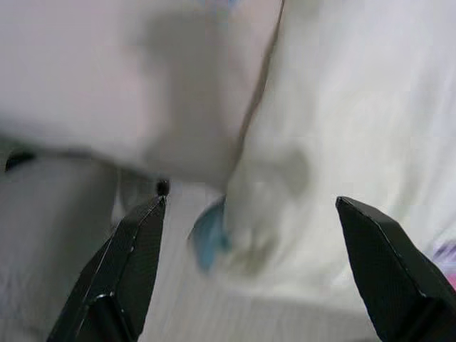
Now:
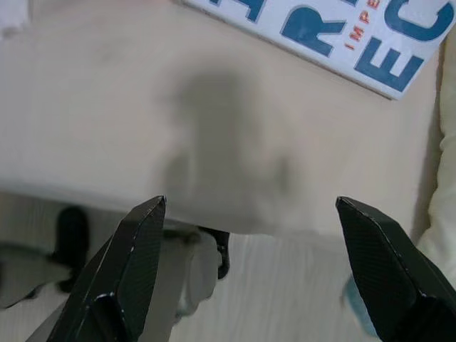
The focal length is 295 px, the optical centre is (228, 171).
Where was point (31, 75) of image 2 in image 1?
out of view
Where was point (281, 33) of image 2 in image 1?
out of view
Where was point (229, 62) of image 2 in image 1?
out of view
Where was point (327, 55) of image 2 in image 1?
out of view
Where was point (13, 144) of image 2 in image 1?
out of view
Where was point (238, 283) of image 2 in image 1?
hidden
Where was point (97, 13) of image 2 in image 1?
out of view
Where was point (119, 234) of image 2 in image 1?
on the gripper
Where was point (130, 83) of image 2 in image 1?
out of view
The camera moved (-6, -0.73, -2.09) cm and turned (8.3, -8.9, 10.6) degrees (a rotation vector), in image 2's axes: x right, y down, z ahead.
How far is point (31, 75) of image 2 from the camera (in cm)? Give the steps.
In image 1: out of view, so can't triangulate
Depth ≈ 24.8 cm
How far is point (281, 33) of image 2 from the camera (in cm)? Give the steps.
In image 1: out of view, so can't triangulate
Depth ≈ 24.3 cm
